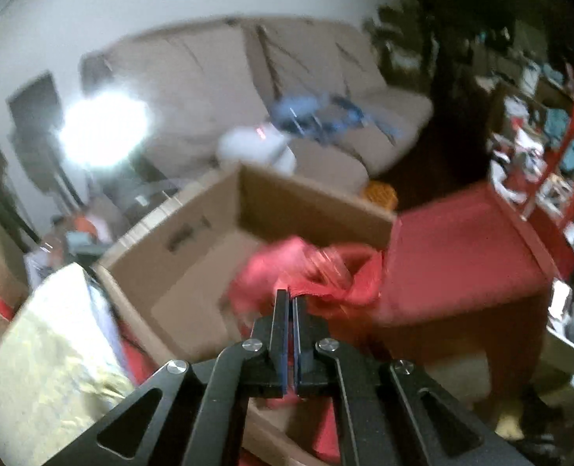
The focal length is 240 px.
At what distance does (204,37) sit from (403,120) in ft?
3.25

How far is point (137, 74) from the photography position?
51.6cm

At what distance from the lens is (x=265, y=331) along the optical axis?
0.09 m

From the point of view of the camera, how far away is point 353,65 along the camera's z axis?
1187mm

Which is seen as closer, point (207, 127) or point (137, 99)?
point (137, 99)

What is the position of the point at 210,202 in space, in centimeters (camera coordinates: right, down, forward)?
(-10.2, -4.1, 31.0)

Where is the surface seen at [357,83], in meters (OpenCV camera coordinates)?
(0.432, -0.925, 1.238)

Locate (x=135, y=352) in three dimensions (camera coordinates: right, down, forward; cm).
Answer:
(-21.2, 16.6, 25.7)

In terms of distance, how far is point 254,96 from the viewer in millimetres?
823

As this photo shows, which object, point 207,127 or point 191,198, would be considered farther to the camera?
point 207,127

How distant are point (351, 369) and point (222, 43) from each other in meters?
1.02

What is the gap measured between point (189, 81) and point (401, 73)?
161.1cm

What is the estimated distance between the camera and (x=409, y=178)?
4.268ft

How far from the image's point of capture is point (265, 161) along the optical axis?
58.9 centimetres

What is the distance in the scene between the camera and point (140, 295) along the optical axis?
10.27 inches

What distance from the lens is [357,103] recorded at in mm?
1133

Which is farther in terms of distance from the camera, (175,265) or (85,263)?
(85,263)

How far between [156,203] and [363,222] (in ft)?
0.99

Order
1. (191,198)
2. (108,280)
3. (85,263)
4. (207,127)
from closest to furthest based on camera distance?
(108,280)
(191,198)
(85,263)
(207,127)

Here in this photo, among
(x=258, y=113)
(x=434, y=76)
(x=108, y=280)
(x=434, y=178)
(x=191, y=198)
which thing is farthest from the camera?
(x=434, y=76)

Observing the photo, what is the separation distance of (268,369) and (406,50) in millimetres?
2828

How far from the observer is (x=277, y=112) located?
0.79m

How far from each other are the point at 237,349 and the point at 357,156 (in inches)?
31.39
